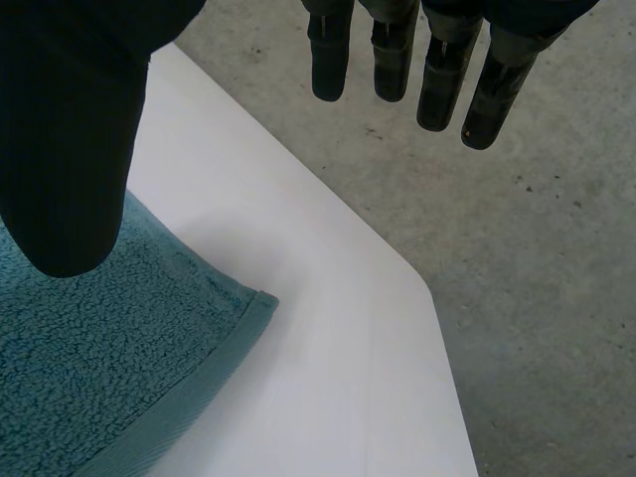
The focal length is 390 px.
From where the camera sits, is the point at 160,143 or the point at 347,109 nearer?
the point at 160,143

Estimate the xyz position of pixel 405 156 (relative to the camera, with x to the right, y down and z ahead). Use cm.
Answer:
(13.8, -11.9, 59.1)

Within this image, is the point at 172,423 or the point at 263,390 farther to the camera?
the point at 263,390

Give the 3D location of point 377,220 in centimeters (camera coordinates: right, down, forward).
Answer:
(10.0, -2.5, 63.0)

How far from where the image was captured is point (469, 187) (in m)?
0.592

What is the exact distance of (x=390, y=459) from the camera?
0.238 meters

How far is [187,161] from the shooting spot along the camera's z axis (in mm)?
330

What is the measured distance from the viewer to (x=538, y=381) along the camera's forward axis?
683 millimetres

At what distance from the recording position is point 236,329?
0.652 feet

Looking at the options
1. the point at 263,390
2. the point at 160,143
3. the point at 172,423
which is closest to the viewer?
the point at 172,423

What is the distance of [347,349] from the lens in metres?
0.292

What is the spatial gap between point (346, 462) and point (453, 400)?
0.208m

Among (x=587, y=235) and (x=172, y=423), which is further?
(x=587, y=235)

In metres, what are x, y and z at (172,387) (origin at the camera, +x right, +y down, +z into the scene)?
(-0.056, 0.059, 0.152)

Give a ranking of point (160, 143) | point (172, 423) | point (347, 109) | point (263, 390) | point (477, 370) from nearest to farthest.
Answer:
1. point (172, 423)
2. point (263, 390)
3. point (160, 143)
4. point (347, 109)
5. point (477, 370)

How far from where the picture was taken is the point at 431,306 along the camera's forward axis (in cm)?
55.9

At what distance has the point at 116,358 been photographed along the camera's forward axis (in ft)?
0.473

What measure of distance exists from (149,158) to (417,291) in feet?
1.333

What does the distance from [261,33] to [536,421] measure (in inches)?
31.95

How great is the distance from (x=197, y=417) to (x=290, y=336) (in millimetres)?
99

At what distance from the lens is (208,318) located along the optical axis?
192 mm

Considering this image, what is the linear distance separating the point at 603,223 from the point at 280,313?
1.832 ft

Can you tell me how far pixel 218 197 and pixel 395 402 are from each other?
0.211 metres
